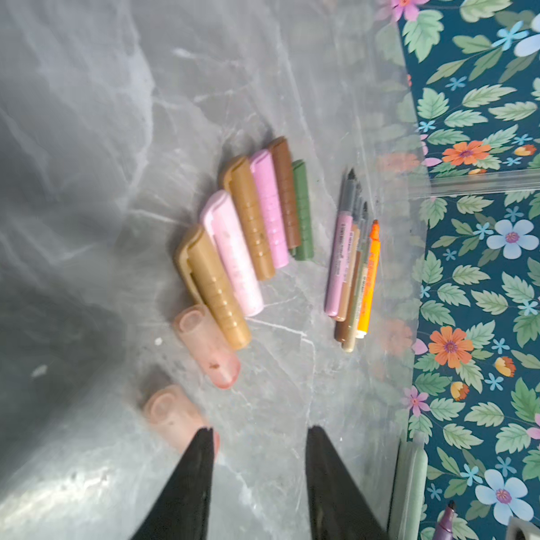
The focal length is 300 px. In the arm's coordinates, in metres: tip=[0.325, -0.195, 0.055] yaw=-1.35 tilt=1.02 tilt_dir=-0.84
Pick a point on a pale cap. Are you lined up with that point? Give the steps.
Pale cap: pixel (170, 408)
Spot straight below the gripper: (178, 414)
Error right in the image ~ -0.002 m
Error up in the image ~ 0.004 m
Image right, in the arm's axes = (cos(yaw), sin(yaw)) = (cos(-1.35), sin(-1.35)) = (0.219, -0.976)
Image up, in the arm's axes = (-sin(yaw), cos(yaw)) = (0.976, 0.219)
Move = error right * image right + error up * image up = -0.002 * (0.219, -0.976) + 0.004 * (0.976, 0.219) = (0.003, 0.003) m
New position = tip + move = (0.325, -0.195) + (0.003, 0.003) = (0.328, -0.192) m
Length of the move = sqrt(0.003**2 + 0.003**2) = 0.004 m
Lined up (within 0.02 m)? 0.004 < 0.02, so yes
